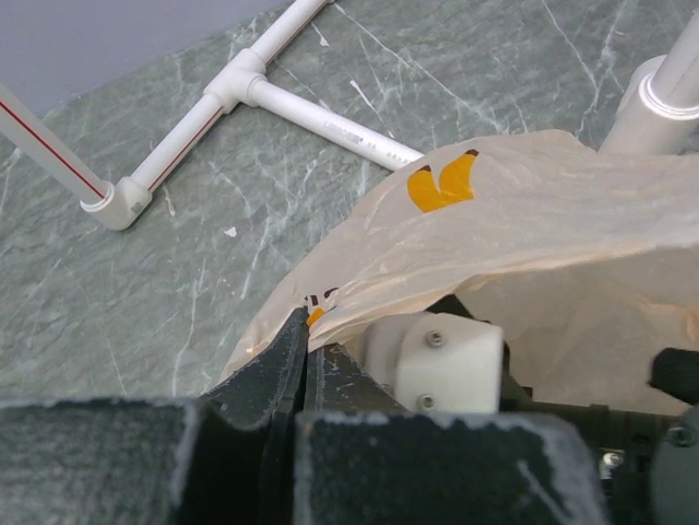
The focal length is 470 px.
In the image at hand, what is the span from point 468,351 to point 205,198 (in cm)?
36.8

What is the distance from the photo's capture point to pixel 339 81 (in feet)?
1.647

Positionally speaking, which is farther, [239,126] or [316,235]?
[239,126]

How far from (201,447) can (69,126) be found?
60.3 centimetres

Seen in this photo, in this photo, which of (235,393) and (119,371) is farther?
(119,371)

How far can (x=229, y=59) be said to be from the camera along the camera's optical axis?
53.8cm

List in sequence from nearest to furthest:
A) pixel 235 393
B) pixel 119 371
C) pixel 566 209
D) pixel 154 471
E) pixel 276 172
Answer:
1. pixel 154 471
2. pixel 235 393
3. pixel 566 209
4. pixel 119 371
5. pixel 276 172

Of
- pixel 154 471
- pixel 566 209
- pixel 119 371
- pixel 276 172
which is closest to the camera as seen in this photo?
pixel 154 471

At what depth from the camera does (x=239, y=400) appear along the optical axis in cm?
7.8

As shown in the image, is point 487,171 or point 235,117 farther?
point 235,117

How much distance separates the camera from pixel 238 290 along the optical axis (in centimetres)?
41.1

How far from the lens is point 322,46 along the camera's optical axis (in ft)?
1.731

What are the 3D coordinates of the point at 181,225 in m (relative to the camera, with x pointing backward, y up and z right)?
(-0.447, 0.035, -0.161)

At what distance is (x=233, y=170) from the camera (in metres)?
0.468

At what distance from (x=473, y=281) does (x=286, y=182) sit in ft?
1.133

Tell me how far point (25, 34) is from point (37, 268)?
0.807ft

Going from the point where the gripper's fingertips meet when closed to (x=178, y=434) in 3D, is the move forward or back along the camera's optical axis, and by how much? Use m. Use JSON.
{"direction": "back", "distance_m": 0.116}

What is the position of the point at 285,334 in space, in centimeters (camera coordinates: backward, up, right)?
(-11.9, -1.8, -1.6)

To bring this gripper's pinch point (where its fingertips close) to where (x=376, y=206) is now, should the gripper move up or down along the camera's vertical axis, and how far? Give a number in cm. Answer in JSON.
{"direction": "up", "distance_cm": 3.9}

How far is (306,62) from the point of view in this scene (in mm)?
520

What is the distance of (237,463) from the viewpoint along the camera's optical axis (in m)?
0.045

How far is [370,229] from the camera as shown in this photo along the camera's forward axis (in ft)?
0.531

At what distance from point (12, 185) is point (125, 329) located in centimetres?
23.9

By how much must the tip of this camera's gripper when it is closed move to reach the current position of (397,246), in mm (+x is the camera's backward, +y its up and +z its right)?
(2, 23, 26)

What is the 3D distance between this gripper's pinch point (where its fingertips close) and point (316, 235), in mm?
279

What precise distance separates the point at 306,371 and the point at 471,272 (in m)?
0.059

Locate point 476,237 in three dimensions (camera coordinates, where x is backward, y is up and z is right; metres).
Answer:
(-0.142, 0.007, 0.038)
